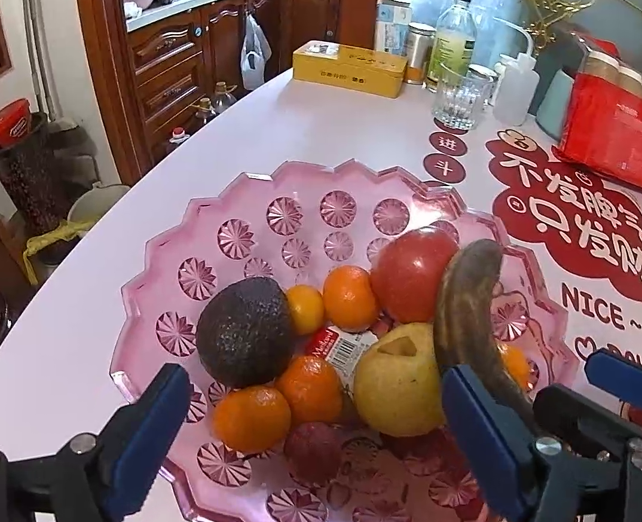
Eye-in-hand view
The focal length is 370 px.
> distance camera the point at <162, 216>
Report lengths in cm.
33.1
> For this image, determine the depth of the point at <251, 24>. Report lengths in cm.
156.2
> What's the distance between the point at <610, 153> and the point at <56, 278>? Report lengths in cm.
75.8
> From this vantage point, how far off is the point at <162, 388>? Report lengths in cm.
9.4
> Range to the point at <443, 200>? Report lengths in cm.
27.7
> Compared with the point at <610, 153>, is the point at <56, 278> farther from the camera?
No
